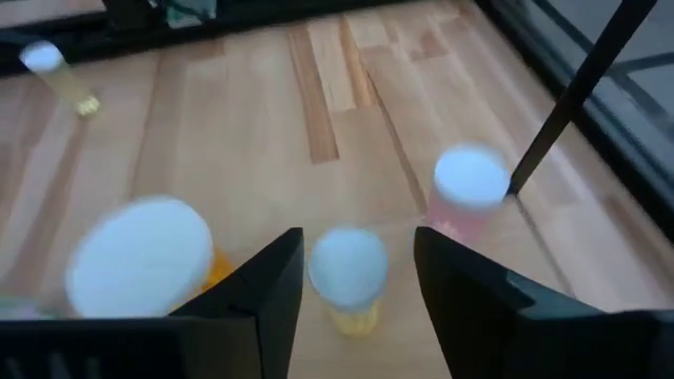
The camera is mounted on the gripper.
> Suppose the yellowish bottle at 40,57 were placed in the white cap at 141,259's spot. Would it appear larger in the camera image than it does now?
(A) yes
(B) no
A
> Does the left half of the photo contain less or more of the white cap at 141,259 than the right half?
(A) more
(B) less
A
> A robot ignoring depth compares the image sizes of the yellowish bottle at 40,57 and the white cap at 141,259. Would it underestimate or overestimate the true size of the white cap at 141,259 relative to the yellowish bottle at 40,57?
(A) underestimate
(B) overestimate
B
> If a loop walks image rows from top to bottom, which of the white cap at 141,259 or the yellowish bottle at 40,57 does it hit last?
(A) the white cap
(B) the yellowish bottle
A
